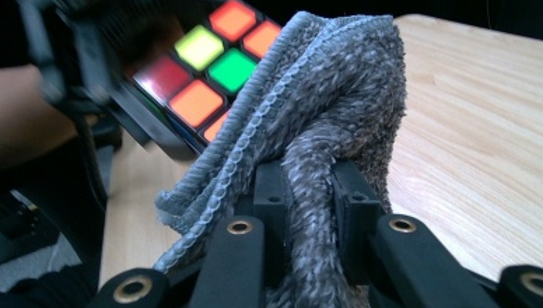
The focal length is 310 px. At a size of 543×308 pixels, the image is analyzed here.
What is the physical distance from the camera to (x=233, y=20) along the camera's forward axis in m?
0.149

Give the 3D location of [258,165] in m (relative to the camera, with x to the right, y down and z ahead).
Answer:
(-0.004, 0.004, 0.091)

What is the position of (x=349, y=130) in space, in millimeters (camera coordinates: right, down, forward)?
(25, -7, 96)

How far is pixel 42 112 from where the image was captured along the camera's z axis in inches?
10.34

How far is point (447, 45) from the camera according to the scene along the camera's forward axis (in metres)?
0.461

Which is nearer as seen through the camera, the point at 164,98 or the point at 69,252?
the point at 164,98

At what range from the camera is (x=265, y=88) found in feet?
0.314

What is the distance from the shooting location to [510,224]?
0.708 feet

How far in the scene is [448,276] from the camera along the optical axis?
53 mm

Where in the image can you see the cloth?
[330, 101]

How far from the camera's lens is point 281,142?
3.69 inches

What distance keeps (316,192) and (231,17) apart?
0.349ft

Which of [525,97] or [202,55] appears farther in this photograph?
[525,97]

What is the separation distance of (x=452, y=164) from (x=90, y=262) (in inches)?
16.54

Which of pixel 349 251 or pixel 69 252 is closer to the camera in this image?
pixel 349 251

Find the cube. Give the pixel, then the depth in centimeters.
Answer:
[206,65], 13.9 centimeters

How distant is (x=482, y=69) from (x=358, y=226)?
423 mm

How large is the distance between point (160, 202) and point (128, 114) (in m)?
0.059

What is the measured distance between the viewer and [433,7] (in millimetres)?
1203
